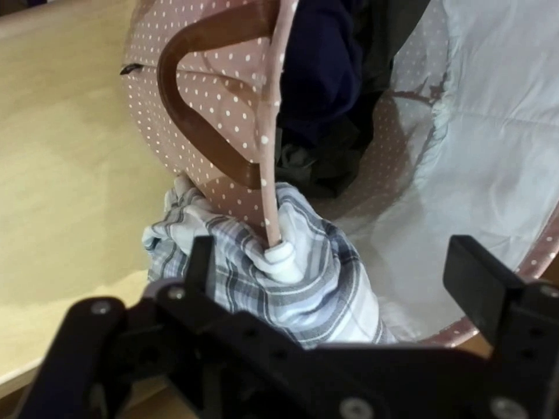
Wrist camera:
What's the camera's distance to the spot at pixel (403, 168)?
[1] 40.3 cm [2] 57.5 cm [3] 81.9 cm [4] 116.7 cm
2
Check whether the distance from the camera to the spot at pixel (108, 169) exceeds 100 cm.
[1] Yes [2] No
2
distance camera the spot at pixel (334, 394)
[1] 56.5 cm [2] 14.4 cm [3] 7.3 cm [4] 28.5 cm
3
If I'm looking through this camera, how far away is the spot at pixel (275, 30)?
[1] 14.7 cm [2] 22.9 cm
2
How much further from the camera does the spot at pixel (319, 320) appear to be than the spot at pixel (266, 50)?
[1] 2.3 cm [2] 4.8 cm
2
